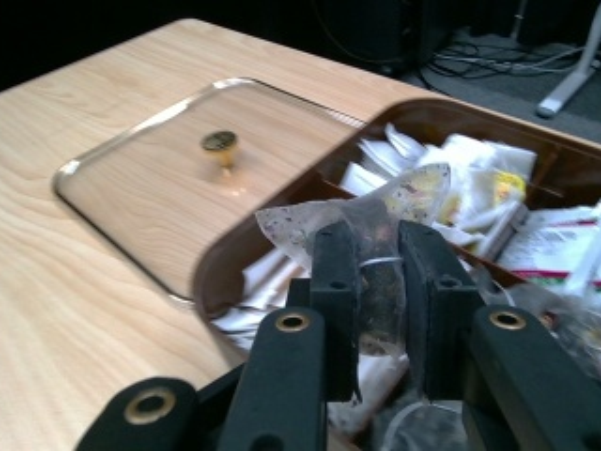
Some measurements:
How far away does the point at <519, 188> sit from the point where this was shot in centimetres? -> Around 27.7 cm.
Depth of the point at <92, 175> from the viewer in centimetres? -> Close to 41.1 cm.
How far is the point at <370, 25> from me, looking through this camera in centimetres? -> About 153.0 cm from the camera.
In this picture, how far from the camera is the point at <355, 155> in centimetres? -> It's about 30.7 cm away.
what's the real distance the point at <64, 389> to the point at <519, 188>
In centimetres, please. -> The distance is about 32.4 cm.
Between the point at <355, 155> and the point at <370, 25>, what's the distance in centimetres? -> The distance is about 143.2 cm.
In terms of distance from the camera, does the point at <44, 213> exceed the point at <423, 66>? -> Nope.
